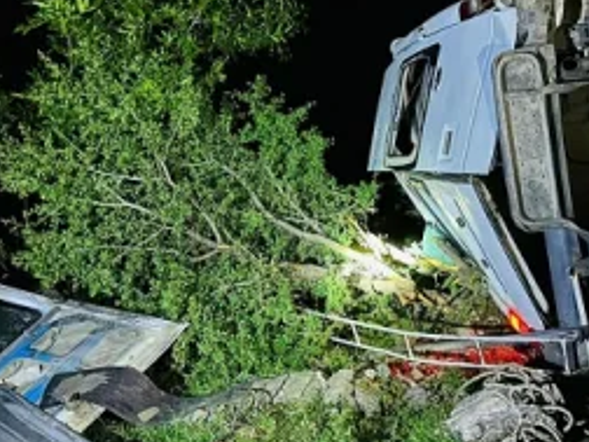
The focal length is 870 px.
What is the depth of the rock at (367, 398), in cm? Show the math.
Edges: (367, 385), (367, 415)
Actual span ~ 17.3 cm
Apparent span = 415 - 385 = 30 px
Distance from the camera = focal length * actual span / apparent span = 870 * 17.3 / 30 = 501.7 cm
